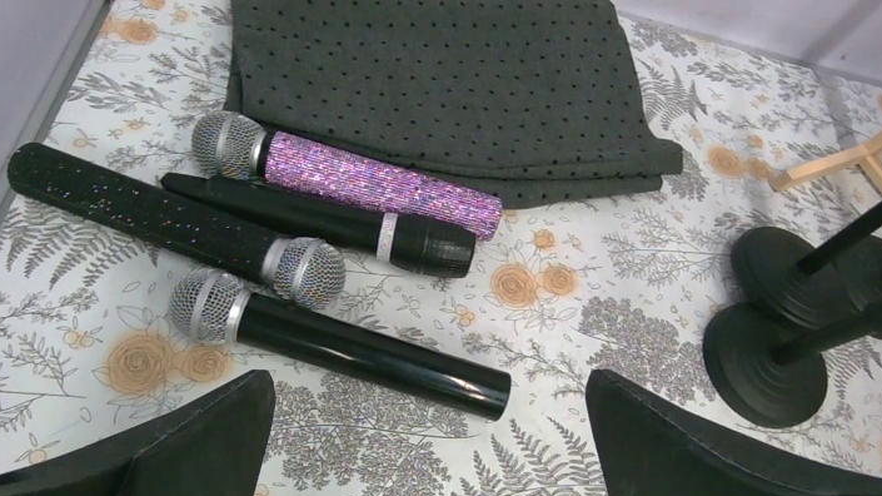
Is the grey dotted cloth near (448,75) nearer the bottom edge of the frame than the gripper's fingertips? No.
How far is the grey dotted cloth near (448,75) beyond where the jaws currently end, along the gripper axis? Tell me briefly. 404 mm ahead.
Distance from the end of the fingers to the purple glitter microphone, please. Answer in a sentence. The gap is 284 mm.
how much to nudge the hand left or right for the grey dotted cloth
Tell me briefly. Should be 8 mm right.
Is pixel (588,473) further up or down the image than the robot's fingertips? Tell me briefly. Pixel (588,473) is further down in the image.
